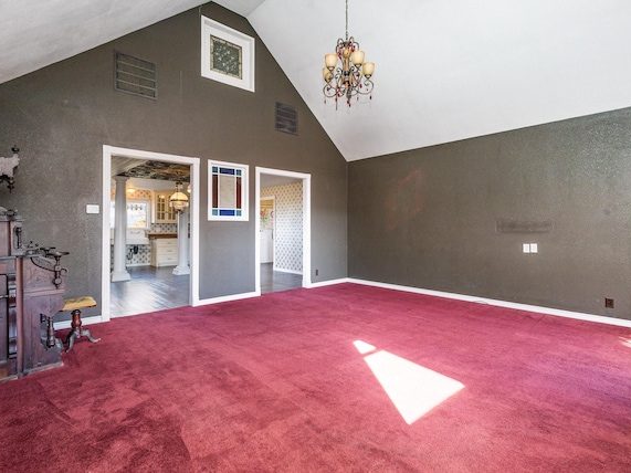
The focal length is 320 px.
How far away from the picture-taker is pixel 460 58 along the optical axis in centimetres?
449

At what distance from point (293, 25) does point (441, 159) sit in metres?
3.39

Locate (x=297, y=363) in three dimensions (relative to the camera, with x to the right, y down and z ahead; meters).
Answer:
(-0.16, 1.14, 2.91)

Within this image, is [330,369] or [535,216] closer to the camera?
[330,369]

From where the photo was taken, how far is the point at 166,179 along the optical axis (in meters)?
9.00

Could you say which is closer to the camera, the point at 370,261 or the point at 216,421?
the point at 216,421

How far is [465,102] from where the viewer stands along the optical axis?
5.03 m

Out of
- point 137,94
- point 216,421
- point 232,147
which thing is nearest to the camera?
point 216,421

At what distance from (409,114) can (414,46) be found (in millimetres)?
1188

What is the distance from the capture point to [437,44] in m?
4.47

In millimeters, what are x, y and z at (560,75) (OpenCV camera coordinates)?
(3089, -2027, 4144)

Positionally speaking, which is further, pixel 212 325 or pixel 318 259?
pixel 318 259

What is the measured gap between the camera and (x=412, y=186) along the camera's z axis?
6280mm

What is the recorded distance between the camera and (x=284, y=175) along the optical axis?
6.27 metres

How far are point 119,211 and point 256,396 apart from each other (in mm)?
7209

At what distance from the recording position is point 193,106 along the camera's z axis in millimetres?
4941

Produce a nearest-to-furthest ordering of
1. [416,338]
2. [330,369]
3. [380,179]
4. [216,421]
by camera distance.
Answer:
1. [216,421]
2. [330,369]
3. [416,338]
4. [380,179]

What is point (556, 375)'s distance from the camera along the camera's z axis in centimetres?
273

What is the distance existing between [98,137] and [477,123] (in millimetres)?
5528

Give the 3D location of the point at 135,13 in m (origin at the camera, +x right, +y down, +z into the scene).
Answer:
(-2.16, -2.67, 3.84)

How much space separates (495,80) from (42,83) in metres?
5.77

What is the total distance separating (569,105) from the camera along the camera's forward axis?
442 centimetres

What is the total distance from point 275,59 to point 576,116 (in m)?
4.83
